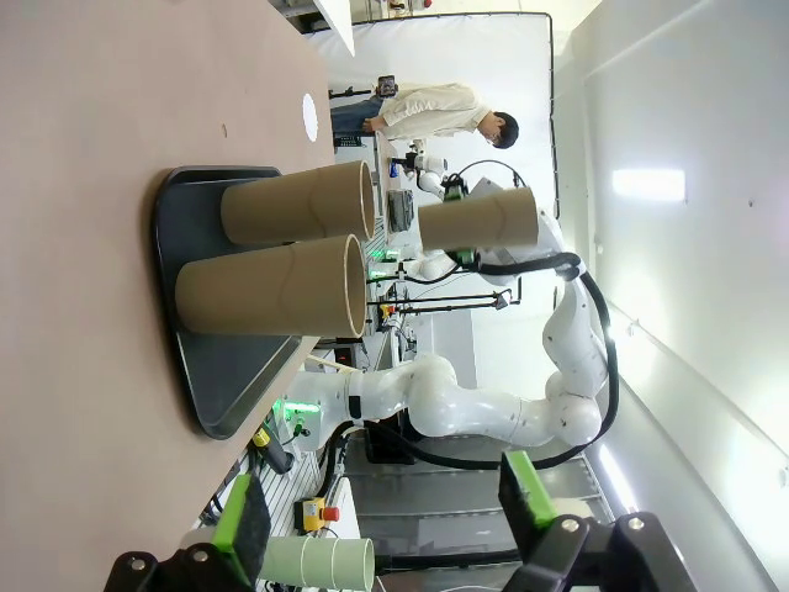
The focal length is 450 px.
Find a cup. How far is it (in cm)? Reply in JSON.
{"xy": [300, 289], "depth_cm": 33.5}
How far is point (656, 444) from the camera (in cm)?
258.8
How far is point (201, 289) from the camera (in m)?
0.353
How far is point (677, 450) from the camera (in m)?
2.327
